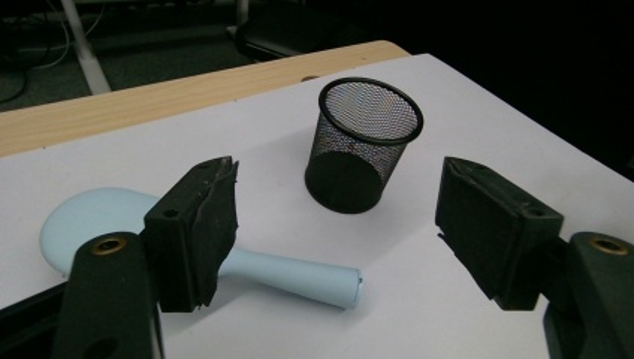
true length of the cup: 5 inches.
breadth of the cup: 3 inches.
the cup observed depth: 13 inches.
